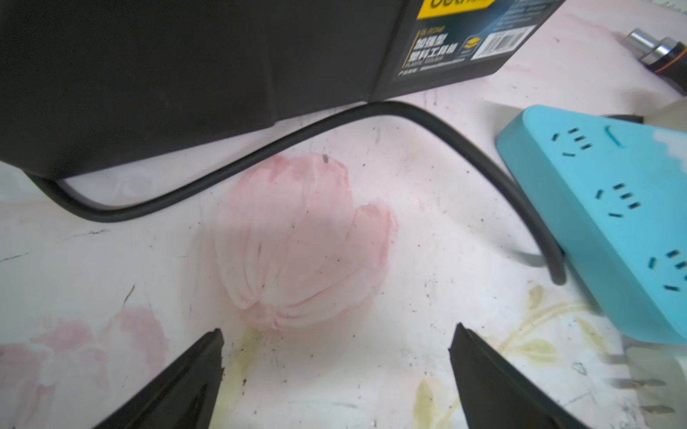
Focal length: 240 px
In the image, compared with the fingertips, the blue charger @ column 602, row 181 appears higher.
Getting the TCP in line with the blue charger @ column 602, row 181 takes 16.6 cm right and 3.5 cm up.
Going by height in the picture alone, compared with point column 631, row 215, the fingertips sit lower.
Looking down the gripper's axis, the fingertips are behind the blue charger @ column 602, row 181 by 7.9 cm.
